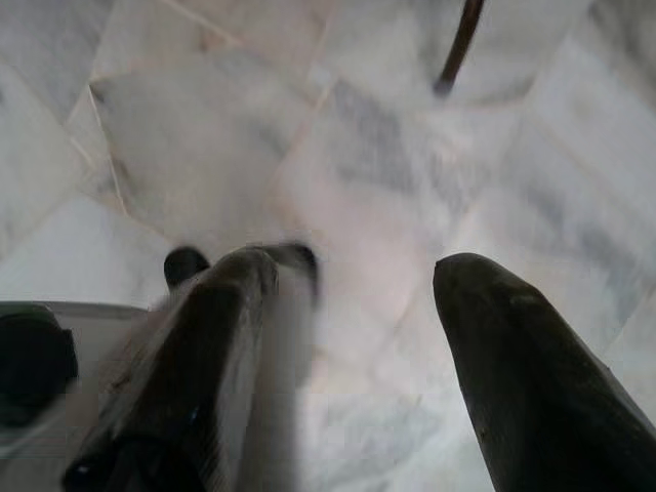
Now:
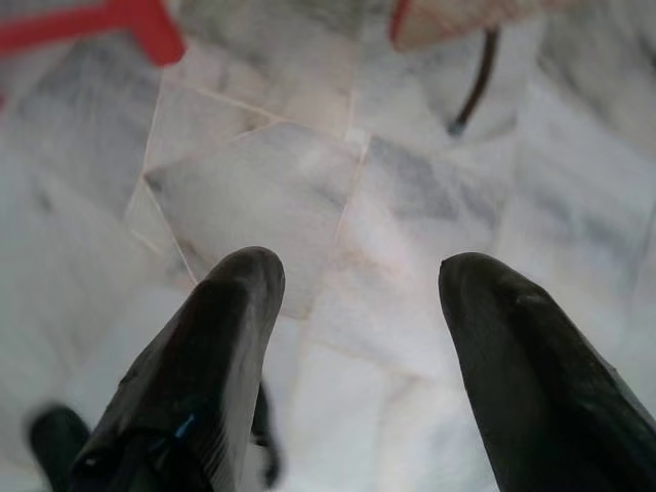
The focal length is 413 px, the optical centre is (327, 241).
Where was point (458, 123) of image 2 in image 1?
[443, 81]
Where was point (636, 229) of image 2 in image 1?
out of view
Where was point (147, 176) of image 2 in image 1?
[93, 85]
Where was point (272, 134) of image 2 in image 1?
[225, 59]
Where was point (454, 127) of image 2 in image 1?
[439, 84]
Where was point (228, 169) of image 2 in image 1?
[172, 91]
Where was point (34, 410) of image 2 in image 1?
out of view
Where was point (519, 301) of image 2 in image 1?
on the gripper
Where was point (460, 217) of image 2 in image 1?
[419, 194]
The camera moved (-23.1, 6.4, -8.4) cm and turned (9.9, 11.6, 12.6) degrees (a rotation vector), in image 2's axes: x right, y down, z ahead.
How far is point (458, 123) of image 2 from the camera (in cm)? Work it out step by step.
Match in image 1: (443, 81)
Lens distortion: small
Corrected for the turn = (443, 81) rotated by (-9.9, -11.6, -12.6) degrees = (326, 151)
Disparity in x = 326 - 458 = -132 px
Pixels from centre = 326 - 327 = -1 px
Depth = (focal length · move right - pixels from centre · move ahead) / disparity = (413 · (-23.1) - (-1) · (-8.4)) / (-132) = (-9540.3 - 8.4) / (-132) = -9548.7 / (-132) = 72.3 cm
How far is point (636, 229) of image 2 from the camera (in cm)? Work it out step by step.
Match in image 1: out of view, so can't triangulate
Depth by eye ≈ 81.5 cm
